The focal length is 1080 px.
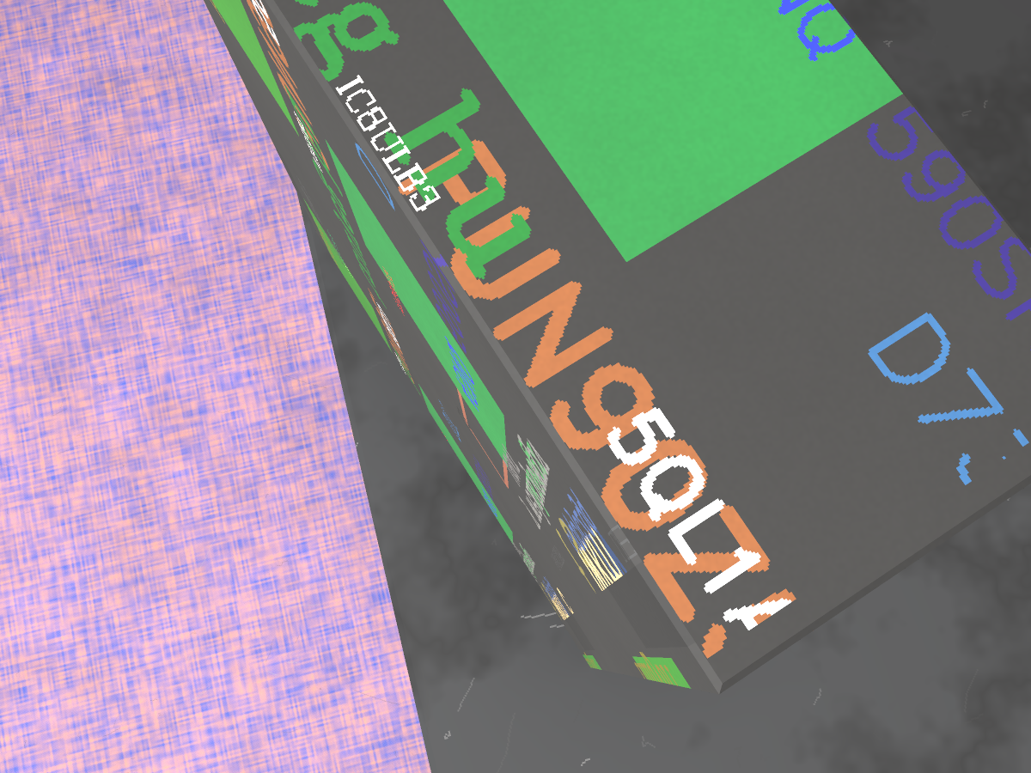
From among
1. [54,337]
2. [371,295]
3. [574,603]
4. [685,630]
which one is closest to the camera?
[685,630]

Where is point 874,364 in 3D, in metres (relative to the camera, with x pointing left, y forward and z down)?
(-0.039, 0.117, -0.002)

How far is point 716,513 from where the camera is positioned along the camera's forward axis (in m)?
0.11

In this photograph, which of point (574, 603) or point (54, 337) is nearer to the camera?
point (574, 603)

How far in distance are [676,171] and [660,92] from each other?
0.40 inches

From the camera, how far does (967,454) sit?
0.377ft

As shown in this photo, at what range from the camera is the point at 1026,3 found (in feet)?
1.20

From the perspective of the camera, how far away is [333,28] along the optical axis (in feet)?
0.42

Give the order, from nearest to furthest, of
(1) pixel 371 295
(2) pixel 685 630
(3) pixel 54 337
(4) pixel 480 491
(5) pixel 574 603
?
(2) pixel 685 630 < (5) pixel 574 603 < (1) pixel 371 295 < (4) pixel 480 491 < (3) pixel 54 337

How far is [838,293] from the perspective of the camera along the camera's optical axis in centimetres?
11.9

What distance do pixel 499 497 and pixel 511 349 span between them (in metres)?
0.14

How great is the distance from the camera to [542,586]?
0.30 metres

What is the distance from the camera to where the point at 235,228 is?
1012 mm

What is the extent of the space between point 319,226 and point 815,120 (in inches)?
8.12

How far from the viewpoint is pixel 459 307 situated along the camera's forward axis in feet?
0.41

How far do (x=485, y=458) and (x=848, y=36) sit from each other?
0.12 m

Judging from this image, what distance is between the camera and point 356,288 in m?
0.32

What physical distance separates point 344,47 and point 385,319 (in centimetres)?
14.5

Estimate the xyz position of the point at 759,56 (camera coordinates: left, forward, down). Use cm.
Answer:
(-2.8, 12.6, -3.9)

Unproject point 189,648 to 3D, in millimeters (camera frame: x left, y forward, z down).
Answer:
(277, 920, 223)

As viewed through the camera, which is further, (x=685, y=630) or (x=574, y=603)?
(x=574, y=603)

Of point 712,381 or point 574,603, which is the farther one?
point 574,603
